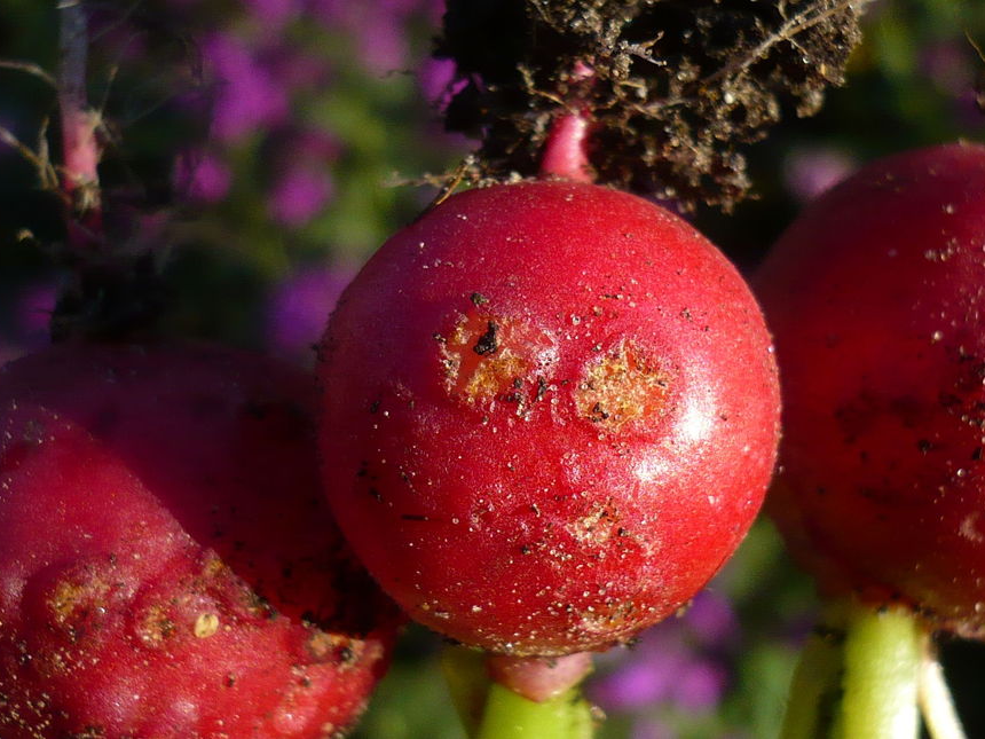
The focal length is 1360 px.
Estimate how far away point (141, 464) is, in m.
0.09
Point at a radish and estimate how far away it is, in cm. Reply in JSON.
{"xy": [546, 416], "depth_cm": 7.6}
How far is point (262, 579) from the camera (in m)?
0.09
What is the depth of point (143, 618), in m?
0.09
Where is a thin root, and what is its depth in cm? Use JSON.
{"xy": [7, 134], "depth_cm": 9.4}
